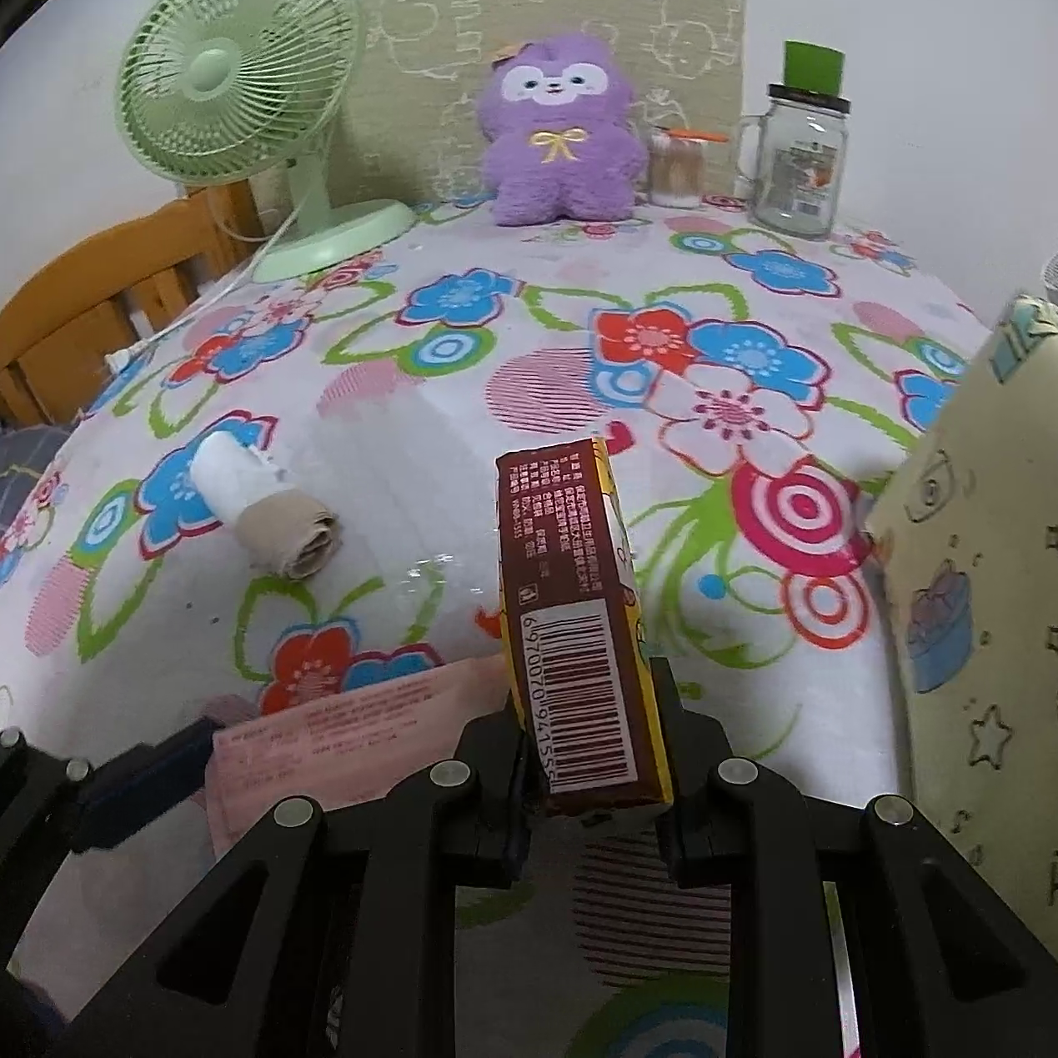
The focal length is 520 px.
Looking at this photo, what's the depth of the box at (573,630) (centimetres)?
8.2 cm.
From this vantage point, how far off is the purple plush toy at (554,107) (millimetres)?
306 mm.
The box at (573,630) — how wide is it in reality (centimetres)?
2.3 cm.
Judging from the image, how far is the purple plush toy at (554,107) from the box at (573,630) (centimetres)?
43.5 cm.
